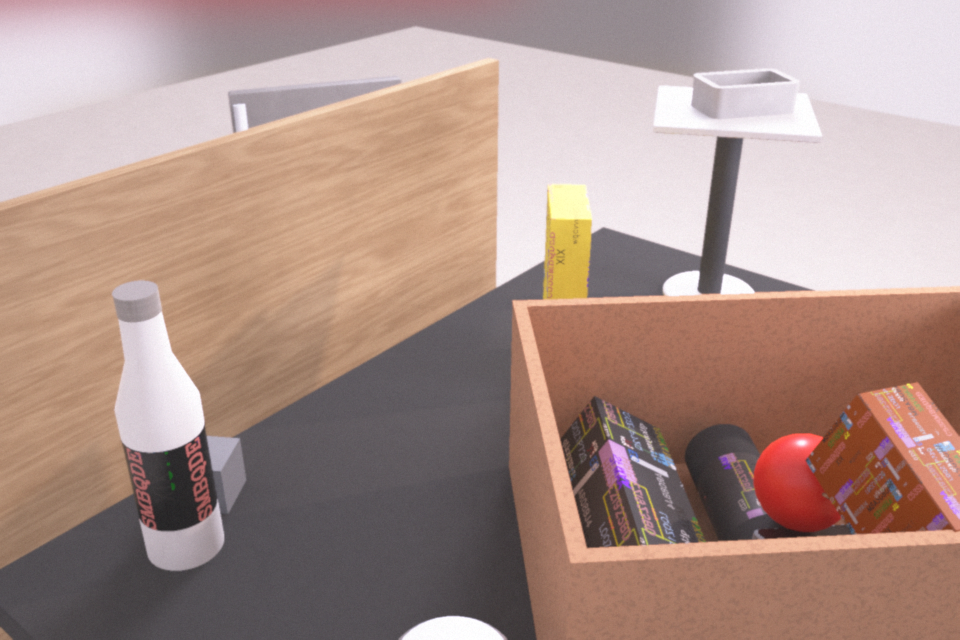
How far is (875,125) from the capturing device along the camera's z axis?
477.3cm

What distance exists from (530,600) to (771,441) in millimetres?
281

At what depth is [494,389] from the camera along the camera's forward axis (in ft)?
3.123

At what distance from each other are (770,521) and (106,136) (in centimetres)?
454.6

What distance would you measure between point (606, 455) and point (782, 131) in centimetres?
43.5

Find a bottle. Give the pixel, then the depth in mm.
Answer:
(164,438), 668 mm

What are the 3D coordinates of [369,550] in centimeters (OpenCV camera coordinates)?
(-8.9, 18.5, 74.7)

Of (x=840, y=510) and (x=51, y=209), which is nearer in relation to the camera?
(x=840, y=510)

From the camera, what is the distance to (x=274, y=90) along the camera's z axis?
2.218 metres

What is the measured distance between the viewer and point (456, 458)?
852 mm

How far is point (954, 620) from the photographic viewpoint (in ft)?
1.776

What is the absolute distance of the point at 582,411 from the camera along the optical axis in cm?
77.9

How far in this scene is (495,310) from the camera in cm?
110.0

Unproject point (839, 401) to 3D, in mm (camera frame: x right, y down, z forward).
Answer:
(317, 72, 820)

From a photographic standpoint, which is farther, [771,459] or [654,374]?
[654,374]

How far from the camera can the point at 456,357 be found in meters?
1.006

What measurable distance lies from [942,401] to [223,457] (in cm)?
63.0

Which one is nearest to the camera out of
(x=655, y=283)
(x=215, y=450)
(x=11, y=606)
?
(x=11, y=606)
